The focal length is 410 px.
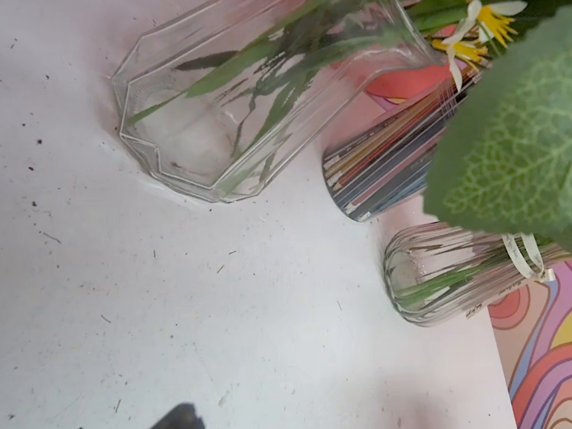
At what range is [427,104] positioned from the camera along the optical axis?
0.342 meters

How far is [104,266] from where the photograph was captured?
24.5cm

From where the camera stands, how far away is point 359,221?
427 millimetres

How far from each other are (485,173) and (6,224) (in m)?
0.219

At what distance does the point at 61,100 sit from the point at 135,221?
71mm

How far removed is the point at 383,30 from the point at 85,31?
19.5 centimetres

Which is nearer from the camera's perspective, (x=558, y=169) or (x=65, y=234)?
(x=558, y=169)

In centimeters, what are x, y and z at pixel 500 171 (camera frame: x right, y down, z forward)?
(3.9, -0.7, 6.8)

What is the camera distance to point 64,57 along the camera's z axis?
0.890 ft

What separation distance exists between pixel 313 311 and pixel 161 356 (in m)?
0.125

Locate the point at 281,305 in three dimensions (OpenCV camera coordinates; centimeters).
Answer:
(0.0, 6.3, 31.8)

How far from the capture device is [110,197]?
0.260m

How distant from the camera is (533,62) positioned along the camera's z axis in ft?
0.191

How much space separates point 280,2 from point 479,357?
507mm

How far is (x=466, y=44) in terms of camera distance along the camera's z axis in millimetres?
163

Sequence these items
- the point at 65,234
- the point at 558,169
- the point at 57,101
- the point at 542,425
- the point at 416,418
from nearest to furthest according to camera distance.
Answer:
1. the point at 558,169
2. the point at 65,234
3. the point at 57,101
4. the point at 416,418
5. the point at 542,425

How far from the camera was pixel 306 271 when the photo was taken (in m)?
0.348

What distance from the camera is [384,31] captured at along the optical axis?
17.6 cm

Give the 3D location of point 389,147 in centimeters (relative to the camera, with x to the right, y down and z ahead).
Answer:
(9.6, -5.8, 36.6)

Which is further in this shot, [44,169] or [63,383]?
[44,169]

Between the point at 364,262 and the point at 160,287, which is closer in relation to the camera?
the point at 160,287

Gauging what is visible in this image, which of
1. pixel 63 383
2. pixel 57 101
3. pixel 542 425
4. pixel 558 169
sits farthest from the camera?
pixel 542 425

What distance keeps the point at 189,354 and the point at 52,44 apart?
18.0 centimetres
